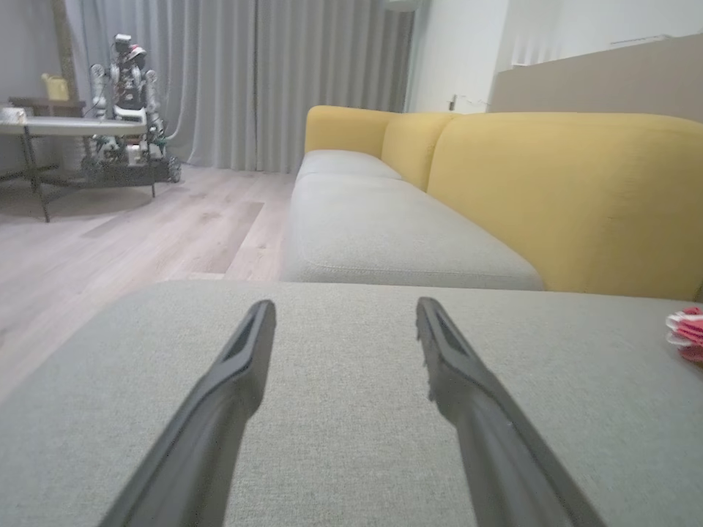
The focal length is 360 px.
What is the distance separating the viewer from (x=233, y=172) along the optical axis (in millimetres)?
3470

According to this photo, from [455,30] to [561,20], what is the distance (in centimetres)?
82.4

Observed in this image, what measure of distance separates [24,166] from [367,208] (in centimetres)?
233.8

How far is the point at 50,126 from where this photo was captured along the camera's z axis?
160.8cm

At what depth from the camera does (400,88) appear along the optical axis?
3633 mm

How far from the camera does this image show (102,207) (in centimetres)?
202.8

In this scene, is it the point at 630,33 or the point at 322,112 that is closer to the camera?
the point at 630,33

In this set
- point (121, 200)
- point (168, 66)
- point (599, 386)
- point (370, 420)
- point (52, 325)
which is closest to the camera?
point (370, 420)

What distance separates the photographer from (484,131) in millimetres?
1229

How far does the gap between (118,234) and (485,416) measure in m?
1.955

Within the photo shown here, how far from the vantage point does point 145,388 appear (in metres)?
0.311

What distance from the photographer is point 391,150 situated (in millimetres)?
2495

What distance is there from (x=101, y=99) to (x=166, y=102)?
4.056 feet

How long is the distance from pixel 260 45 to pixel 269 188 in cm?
163.9

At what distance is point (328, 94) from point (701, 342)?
3.755 metres

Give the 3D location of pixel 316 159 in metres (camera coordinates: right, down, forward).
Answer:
(-0.212, -0.622, 2.124)

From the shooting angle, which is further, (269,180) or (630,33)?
(269,180)

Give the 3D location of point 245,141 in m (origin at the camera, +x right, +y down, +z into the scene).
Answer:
(-1.122, -1.286, 3.720)

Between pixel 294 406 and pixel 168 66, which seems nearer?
pixel 294 406

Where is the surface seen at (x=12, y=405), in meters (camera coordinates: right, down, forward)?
(-0.294, 0.124, 0.293)

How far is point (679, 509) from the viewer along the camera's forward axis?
0.253 m

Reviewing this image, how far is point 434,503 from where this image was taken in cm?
24.2

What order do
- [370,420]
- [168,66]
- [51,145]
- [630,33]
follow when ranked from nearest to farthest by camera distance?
1. [370,420]
2. [630,33]
3. [51,145]
4. [168,66]
